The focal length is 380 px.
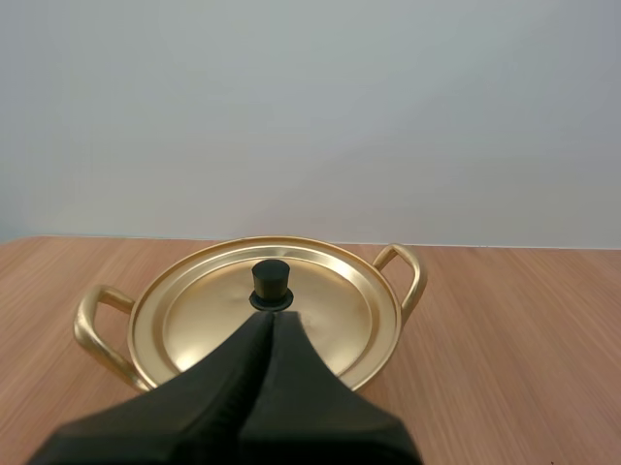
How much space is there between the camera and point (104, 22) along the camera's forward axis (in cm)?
33.4

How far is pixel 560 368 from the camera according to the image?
0.961ft

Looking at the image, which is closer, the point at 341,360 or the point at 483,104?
the point at 341,360

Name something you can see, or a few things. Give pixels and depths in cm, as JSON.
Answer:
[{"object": "knob", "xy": [271, 281], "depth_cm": 22.4}, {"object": "lid", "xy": [335, 310], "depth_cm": 24.9}]

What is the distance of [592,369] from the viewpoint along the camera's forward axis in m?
0.293

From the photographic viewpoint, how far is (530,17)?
33.5 centimetres

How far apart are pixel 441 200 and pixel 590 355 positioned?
0.655 ft

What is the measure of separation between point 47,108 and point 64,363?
0.831 ft

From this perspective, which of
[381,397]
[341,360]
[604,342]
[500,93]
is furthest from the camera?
[500,93]

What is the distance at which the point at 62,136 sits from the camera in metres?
0.387

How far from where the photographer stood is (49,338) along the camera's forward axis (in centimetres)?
30.5

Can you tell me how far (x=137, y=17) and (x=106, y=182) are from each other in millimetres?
175

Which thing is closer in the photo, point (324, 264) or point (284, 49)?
point (324, 264)

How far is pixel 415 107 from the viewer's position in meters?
0.374

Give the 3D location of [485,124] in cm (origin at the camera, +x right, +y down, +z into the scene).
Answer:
(17.1, -11.0, 38.3)

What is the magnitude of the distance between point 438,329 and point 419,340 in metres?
0.023

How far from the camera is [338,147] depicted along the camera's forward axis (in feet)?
1.294

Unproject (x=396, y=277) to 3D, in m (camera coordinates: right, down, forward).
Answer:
(0.082, 0.048, 0.392)
